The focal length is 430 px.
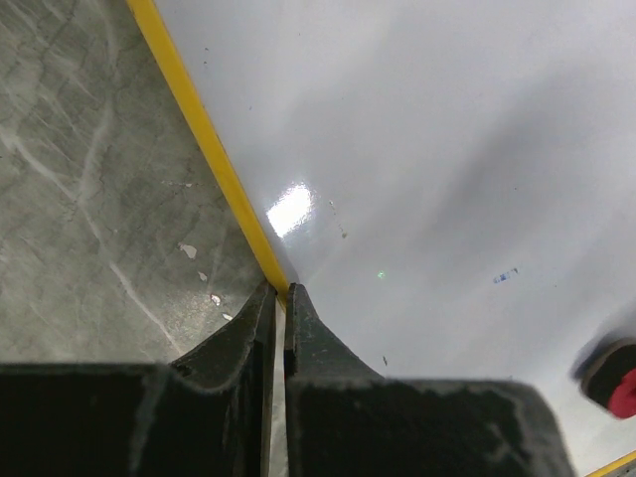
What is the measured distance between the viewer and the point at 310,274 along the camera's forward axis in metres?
0.15

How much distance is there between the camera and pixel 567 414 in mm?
237

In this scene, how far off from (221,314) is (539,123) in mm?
131

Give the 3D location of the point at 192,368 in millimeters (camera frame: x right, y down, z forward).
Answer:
(-22, 23, 75)

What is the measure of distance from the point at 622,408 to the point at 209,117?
22.8 centimetres

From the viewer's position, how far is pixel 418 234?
15.9cm

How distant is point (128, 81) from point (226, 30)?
30 millimetres

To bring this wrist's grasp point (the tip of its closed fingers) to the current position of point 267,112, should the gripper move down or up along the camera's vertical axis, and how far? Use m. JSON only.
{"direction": "up", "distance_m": 0.056}

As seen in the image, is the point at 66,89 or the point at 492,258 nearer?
the point at 66,89

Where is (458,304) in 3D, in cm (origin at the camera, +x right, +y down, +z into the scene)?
(5.8, 2.7, 17.9)

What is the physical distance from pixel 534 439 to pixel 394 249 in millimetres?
128

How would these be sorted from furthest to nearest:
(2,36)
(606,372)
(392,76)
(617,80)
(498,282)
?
(606,372)
(498,282)
(617,80)
(392,76)
(2,36)

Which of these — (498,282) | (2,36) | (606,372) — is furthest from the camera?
(606,372)

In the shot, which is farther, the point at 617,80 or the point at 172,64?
the point at 617,80

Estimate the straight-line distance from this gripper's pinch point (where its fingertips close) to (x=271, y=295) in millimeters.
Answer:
23

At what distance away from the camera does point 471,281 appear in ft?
0.57

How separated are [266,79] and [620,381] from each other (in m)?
0.21

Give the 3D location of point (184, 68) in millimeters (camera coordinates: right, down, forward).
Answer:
(-36, -46, 115)

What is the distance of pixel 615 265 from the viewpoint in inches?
7.68

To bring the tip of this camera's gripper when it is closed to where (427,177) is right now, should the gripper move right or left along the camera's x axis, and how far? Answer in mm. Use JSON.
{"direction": "right", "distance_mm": 50}

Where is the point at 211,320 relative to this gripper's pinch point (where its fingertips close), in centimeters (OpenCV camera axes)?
(-2.6, 1.1, 0.3)

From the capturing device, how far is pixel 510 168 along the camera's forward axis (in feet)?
0.52

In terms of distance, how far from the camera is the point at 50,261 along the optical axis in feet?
0.42

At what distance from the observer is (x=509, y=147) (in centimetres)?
15.4

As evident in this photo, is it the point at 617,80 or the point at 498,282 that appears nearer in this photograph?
the point at 617,80

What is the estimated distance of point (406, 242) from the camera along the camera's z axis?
15.9cm

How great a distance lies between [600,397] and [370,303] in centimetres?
13.7
